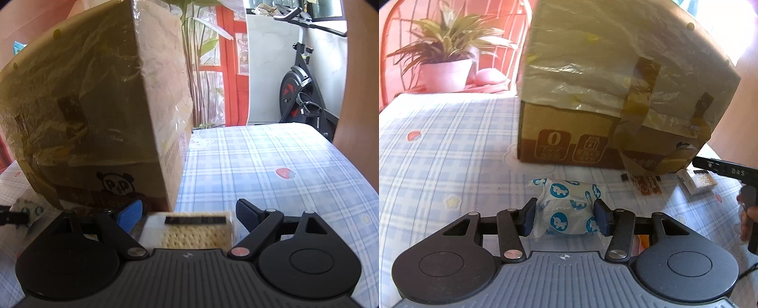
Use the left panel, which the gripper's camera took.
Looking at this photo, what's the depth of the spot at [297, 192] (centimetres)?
19.5 cm.

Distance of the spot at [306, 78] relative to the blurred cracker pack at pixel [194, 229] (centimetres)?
111.0 cm.

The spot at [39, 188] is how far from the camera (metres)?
0.214 m.

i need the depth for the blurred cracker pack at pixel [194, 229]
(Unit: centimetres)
15.3 cm.

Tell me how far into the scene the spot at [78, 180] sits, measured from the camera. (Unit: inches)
6.8 in.

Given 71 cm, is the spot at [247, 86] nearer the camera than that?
Yep.

